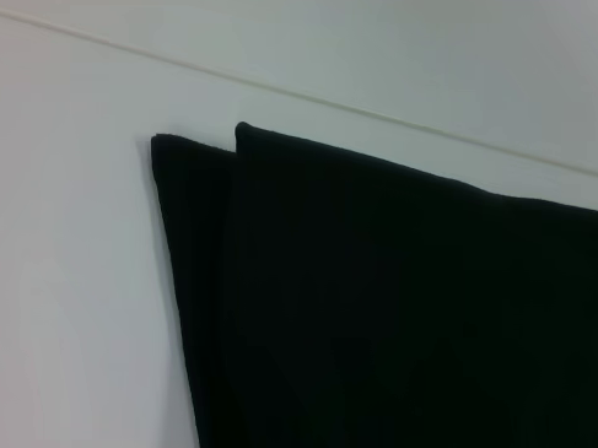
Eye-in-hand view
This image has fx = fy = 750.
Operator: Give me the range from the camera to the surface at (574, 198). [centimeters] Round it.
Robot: 44cm
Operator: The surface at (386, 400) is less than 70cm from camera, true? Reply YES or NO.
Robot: YES
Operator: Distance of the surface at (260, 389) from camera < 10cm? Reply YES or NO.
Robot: NO
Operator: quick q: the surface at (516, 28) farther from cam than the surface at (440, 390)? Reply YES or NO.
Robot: YES
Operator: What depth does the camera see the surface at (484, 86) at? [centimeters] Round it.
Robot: 48cm
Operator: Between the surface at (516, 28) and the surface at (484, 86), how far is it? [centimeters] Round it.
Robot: 12cm
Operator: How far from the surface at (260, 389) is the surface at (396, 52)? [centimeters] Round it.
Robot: 27cm
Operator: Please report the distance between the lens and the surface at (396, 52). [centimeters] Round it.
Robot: 46cm
